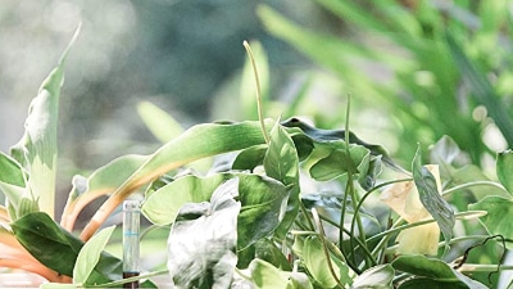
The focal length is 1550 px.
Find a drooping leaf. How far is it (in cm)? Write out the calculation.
Location: (177, 158)
Edge pixels: (81, 233), (257, 122)
Apparent size = √((257 − 81)² + (233 − 122)²) = 208 px
True size ≈ 14.6 cm
Depth = focal length × true size / apparent size = 1550 × 14.6 / 208 = 108.8 cm
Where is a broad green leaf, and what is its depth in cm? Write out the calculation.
Location: (42, 140)
Edge pixels: (33, 206), (77, 30)
Apparent size = √((77 − 33)² + (206 − 30)²) = 181 px
True size ≈ 13.1 cm
Depth = focal length × true size / apparent size = 1550 × 13.1 / 181 = 112.2 cm
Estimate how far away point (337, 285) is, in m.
1.05
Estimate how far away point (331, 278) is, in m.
1.05
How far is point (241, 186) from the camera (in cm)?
102.0
